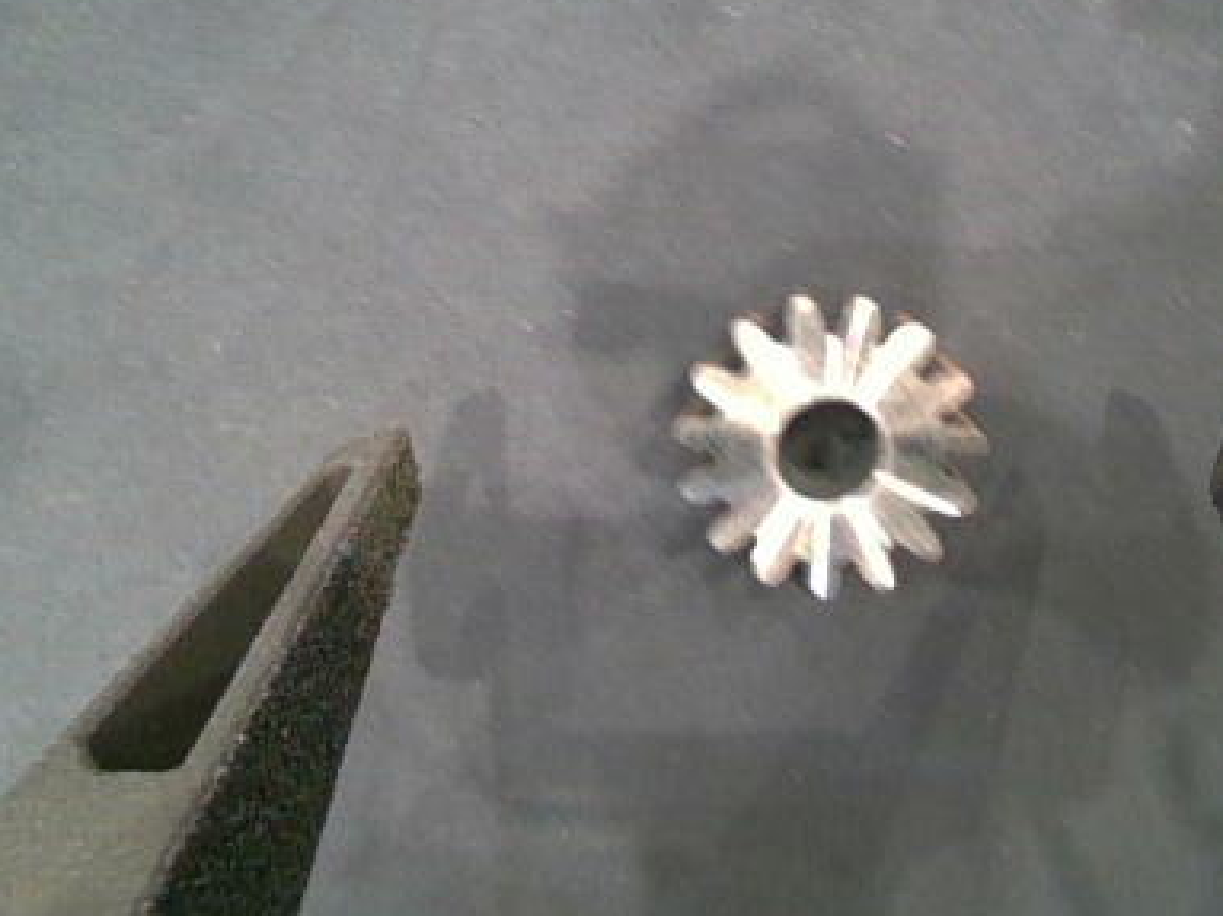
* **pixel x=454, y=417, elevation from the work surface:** 0.0 inches
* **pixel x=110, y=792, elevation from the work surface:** 4.0 inches
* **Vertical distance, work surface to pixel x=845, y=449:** 0.7 inches
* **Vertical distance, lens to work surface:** 6.5 inches
